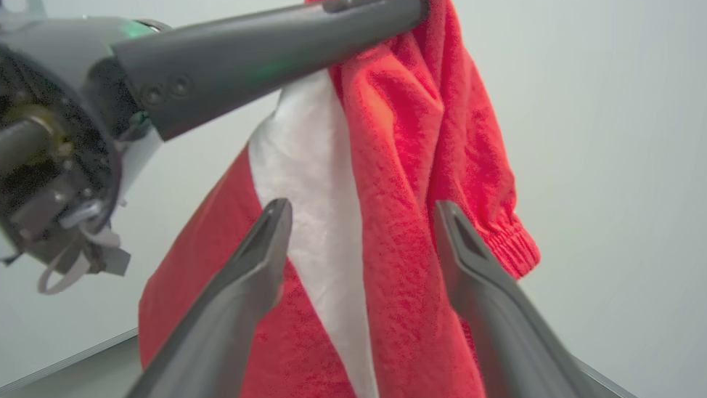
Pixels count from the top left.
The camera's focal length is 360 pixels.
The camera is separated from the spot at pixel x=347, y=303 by thirteen centimetres.
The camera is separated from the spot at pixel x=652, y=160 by forty-eight centimetres.
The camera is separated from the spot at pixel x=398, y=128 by twelve centimetres.
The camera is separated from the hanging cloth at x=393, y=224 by eleven centimetres.
